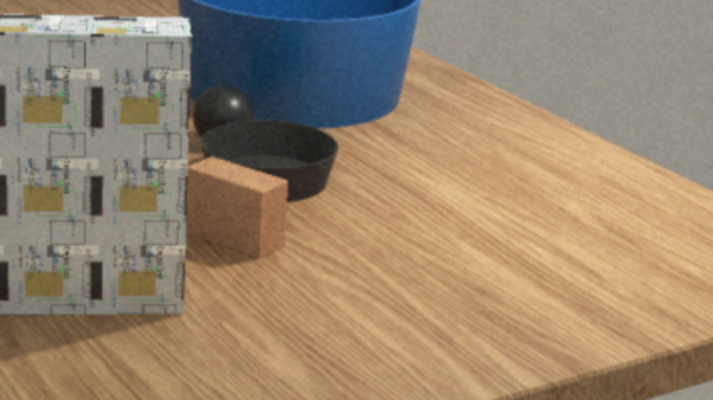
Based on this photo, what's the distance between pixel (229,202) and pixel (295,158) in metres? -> 0.168
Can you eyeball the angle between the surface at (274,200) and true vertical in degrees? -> 0
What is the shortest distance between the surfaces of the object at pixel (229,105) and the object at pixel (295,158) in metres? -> 0.005
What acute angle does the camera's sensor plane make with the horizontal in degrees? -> 68
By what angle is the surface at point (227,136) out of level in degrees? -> 76
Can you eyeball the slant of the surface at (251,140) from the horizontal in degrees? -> 76
